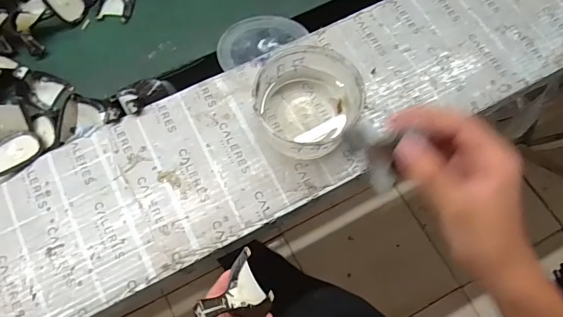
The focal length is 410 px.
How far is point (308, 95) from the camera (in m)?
0.428
